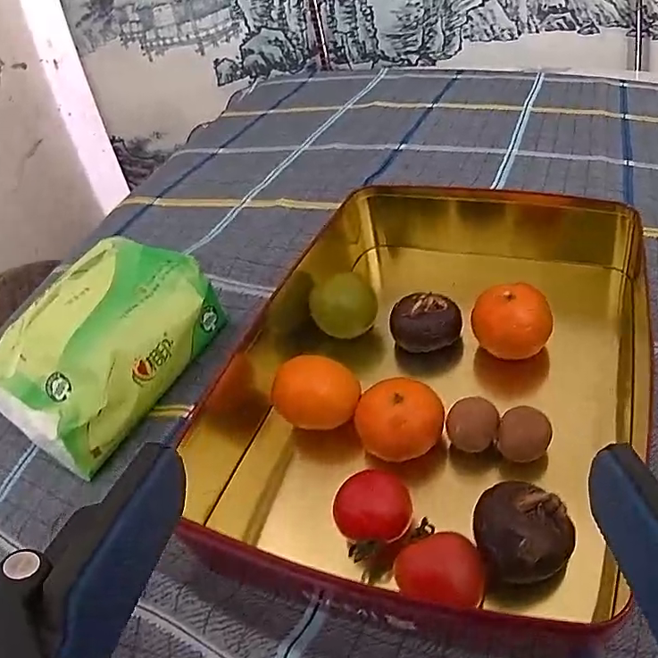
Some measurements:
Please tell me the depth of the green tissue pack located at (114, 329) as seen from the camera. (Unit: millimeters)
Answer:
It's about 263 millimeters away.
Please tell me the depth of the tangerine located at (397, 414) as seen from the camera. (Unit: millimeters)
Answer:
It's about 228 millimeters away.
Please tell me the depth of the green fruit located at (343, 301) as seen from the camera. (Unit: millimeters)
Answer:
It's about 288 millimeters away.
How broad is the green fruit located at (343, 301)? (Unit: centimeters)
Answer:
About 3.5 centimeters, judging by the image.
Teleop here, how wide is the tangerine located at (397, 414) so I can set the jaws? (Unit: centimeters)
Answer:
It's about 3.8 centimeters across.
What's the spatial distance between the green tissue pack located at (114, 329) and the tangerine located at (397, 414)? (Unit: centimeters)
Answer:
I get 15.4 centimeters.
